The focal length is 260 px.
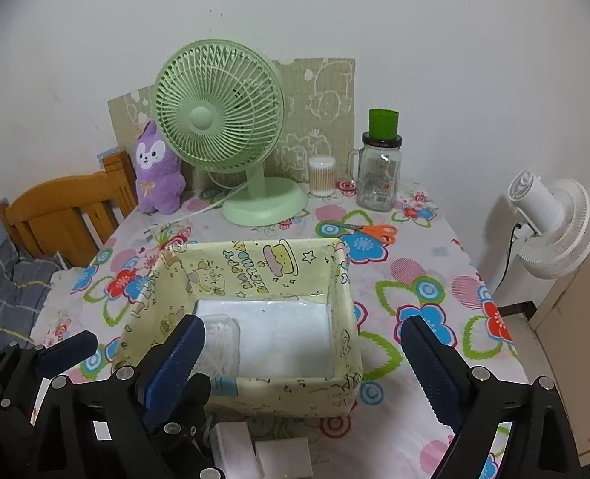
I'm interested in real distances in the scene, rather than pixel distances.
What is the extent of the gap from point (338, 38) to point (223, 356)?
571 mm

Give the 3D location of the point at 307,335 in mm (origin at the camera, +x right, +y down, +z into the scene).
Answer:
(13, 106, 277)

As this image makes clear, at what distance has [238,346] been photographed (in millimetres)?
265

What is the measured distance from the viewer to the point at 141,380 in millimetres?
65

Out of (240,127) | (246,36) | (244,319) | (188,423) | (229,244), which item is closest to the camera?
(188,423)

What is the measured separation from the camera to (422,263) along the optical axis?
0.36 metres

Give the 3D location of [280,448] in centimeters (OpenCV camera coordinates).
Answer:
(-1.4, 17.2, 16.5)

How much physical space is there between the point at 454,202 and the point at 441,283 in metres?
0.41

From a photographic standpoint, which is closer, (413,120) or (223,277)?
(223,277)

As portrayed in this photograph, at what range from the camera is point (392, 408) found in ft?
0.67

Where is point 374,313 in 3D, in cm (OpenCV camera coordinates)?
(9.6, 8.9, 30.0)

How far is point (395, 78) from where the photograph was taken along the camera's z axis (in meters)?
0.45

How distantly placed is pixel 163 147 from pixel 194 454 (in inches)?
21.76

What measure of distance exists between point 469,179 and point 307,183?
1.424 feet

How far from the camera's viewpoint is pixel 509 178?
55.1 centimetres

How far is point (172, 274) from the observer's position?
0.27 m

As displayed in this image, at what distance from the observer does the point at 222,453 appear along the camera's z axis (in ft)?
0.48

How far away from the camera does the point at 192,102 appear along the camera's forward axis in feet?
0.99

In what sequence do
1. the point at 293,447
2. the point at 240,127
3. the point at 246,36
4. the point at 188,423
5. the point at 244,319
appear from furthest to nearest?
the point at 246,36 → the point at 240,127 → the point at 244,319 → the point at 293,447 → the point at 188,423

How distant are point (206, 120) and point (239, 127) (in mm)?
47

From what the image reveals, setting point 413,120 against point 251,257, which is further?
point 413,120

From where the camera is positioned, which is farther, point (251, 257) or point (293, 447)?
point (251, 257)

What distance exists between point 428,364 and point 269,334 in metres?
0.23
